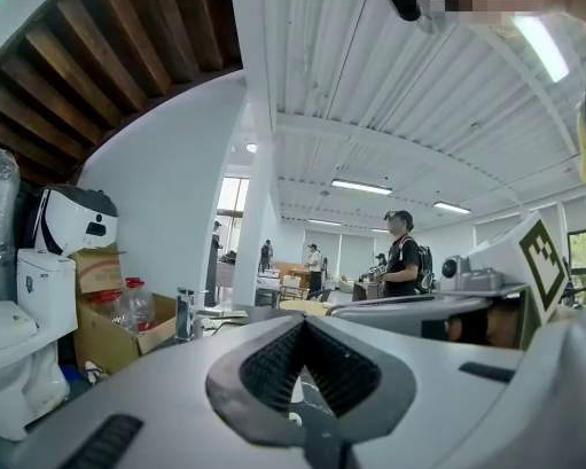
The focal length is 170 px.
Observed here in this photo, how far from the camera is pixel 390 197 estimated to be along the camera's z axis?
3.72 m

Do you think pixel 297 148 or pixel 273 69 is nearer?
pixel 273 69

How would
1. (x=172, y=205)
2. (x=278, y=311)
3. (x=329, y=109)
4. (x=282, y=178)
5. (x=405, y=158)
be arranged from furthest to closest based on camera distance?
(x=282, y=178) → (x=405, y=158) → (x=329, y=109) → (x=172, y=205) → (x=278, y=311)

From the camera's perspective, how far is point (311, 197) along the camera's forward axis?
393.5 cm

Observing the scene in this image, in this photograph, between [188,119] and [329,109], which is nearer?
[188,119]

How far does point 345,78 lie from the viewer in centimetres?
131.0

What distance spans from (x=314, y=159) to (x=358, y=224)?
2141mm

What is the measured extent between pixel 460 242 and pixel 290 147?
16.774 ft

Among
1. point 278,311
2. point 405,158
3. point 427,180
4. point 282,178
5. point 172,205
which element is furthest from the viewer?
point 282,178

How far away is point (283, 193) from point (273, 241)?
1236 millimetres

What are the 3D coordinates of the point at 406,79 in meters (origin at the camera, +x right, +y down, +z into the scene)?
(1.092, -1.518, 1.137)

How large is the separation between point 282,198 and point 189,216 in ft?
10.13

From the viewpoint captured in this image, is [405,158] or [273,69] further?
[405,158]

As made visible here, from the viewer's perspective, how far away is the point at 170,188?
1.15m

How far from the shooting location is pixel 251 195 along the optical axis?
2.06m

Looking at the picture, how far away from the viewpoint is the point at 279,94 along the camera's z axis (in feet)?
5.38

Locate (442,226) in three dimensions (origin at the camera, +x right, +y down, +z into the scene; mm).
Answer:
(4500, -215, 4224)

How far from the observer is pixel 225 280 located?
2.60 m

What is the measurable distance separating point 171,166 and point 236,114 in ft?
2.28

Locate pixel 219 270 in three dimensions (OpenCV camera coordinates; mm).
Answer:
(-1149, 559, 2602)

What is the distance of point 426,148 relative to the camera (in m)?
1.95

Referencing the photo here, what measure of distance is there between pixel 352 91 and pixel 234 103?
121.2 centimetres

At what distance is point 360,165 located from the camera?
2.77 metres
